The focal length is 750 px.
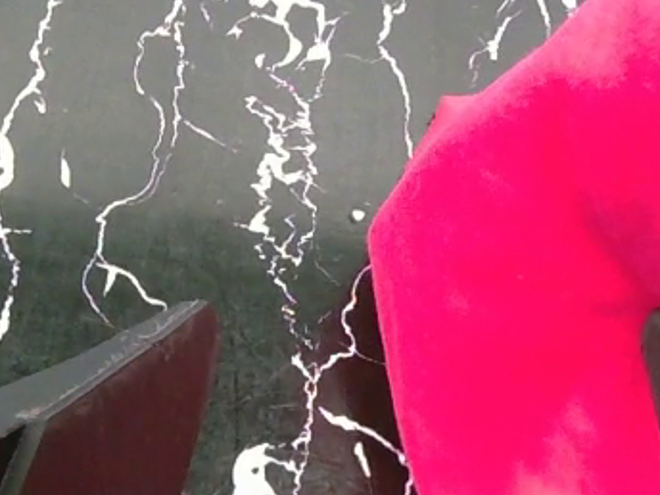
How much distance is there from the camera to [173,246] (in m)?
0.266

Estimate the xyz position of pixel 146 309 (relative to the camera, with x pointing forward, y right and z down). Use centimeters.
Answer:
(25.6, -5.9, 2.0)

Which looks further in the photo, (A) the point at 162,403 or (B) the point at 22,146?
(B) the point at 22,146

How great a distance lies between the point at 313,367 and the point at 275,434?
0.025 m

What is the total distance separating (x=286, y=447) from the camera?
24.5cm

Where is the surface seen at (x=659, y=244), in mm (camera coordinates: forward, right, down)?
(136, 63, -1)

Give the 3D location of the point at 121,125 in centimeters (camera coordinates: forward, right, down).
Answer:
(28.1, -7.4, -4.4)

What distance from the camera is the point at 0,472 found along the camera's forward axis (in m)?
0.084

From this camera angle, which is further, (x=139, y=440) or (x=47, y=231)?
(x=47, y=231)

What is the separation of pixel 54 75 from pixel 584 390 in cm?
21.9

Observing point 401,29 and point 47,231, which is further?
point 401,29

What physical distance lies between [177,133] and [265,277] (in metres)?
0.064

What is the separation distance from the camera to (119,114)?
28.3 centimetres

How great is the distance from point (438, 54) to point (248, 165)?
10.0 centimetres

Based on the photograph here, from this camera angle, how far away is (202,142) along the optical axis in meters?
0.284

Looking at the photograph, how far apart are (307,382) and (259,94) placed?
11.4 cm

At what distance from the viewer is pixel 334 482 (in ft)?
0.797

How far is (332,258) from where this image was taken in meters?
0.274

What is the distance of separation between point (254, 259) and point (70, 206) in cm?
6.4

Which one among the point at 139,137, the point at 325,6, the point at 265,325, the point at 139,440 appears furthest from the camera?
the point at 325,6

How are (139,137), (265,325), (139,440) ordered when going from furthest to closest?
(139,137) > (265,325) > (139,440)

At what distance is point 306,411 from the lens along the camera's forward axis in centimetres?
25.0

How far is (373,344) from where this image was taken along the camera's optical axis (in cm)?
26.3
